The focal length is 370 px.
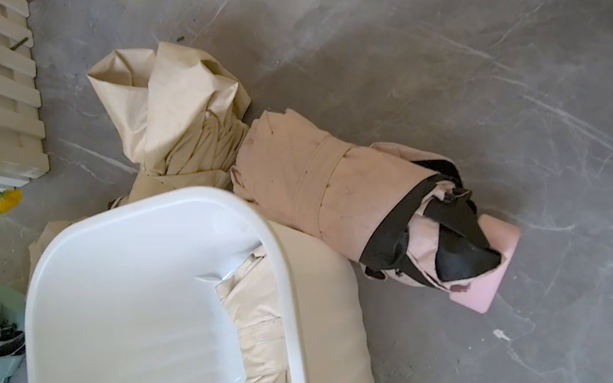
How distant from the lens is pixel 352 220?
21.7 cm

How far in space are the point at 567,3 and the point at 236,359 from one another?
33.7 centimetres

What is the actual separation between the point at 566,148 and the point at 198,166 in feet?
0.82

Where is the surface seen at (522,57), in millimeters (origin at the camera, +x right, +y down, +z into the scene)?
(143, -81, 251)

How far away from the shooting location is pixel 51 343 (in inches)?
8.85

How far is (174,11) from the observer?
39.4cm

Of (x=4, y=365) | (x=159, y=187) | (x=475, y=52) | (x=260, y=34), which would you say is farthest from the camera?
(x=4, y=365)

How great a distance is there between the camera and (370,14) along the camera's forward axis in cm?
30.3

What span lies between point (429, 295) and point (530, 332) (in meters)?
0.06

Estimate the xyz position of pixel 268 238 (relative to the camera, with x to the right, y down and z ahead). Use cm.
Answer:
(-1.6, 2.0, 15.8)

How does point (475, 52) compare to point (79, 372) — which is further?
point (475, 52)

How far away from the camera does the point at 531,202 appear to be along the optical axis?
0.23 metres

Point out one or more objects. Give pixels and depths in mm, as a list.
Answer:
- pinkish umbrella [352,197]: 219 mm

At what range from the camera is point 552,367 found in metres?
0.21

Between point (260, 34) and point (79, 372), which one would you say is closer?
point (79, 372)

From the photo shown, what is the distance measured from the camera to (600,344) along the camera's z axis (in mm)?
204

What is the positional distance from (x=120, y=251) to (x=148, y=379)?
0.324 feet

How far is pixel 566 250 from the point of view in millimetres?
220
